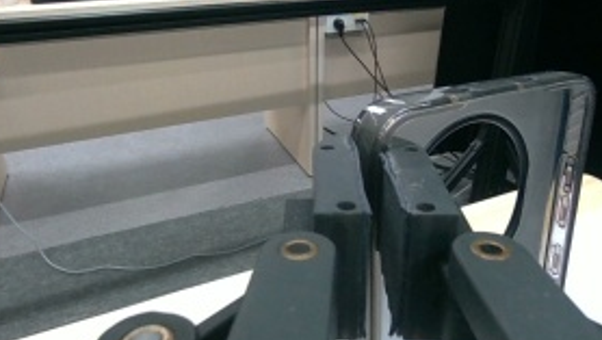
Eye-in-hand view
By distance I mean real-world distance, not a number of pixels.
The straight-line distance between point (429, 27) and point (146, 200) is 4.2 feet.
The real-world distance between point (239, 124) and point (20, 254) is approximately 3.7 feet.
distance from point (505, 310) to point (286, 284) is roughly 0.1 feet
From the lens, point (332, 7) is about 3.6 feet away.
